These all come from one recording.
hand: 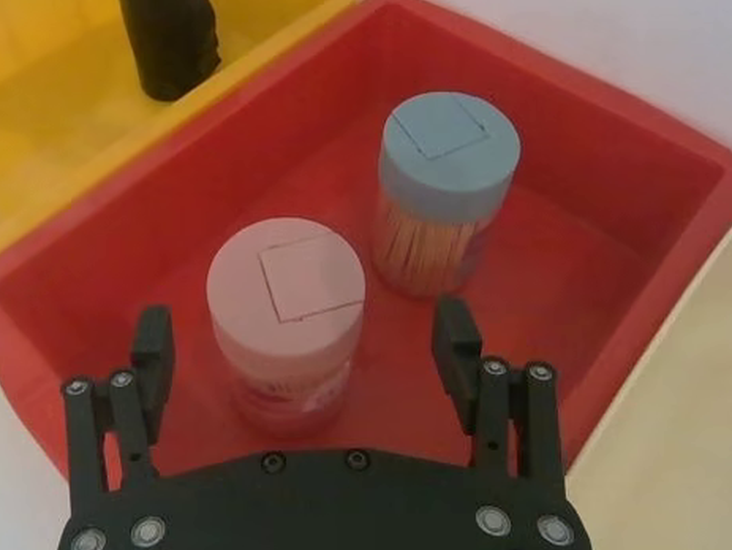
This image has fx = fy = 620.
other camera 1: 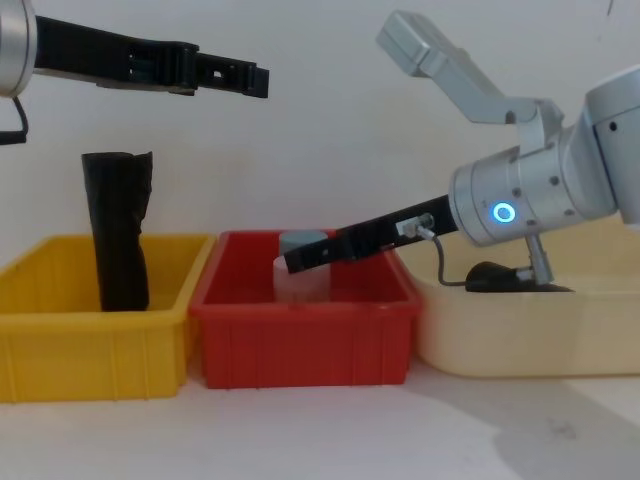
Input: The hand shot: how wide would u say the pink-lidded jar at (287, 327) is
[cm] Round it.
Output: Roughly 4 cm.
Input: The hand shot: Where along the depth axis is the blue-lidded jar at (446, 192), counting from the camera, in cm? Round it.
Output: Roughly 21 cm.
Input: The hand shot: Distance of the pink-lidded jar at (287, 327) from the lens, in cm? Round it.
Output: Roughly 18 cm.
